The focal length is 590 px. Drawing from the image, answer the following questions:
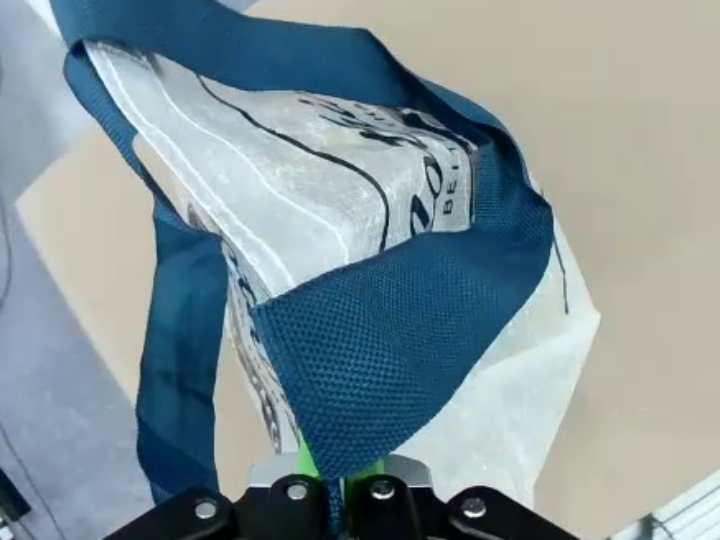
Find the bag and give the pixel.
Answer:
(303,167)

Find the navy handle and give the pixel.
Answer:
[371, 330]

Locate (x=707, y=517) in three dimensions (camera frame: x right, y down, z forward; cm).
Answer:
(44.1, 31.7, 62.3)

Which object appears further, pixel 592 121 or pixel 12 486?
pixel 12 486

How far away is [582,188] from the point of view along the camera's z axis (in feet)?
1.337

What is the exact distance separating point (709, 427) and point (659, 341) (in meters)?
0.095

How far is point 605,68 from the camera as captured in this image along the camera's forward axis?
1.273 ft

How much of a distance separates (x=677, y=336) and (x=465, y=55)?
0.269m

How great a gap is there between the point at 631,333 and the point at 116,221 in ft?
1.373

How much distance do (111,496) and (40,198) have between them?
1288 millimetres

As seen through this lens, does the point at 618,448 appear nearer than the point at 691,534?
Yes

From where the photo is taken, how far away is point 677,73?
1.243 feet

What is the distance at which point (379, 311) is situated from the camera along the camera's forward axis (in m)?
0.130

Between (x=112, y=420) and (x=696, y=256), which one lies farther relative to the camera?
(x=112, y=420)

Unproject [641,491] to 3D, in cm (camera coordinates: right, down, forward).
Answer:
(23.8, 18.9, 44.3)

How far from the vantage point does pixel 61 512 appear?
59.66 inches

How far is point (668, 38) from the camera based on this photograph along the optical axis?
1.230ft

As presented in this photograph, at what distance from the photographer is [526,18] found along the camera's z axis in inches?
15.33

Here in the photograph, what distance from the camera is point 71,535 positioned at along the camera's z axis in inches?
60.24
